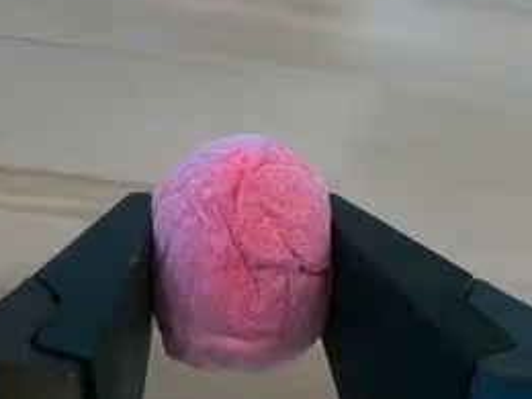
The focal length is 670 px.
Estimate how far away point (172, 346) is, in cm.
9.2
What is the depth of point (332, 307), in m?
0.092
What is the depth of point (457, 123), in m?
0.168
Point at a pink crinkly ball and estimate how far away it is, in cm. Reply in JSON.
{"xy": [238, 248], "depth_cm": 8.7}
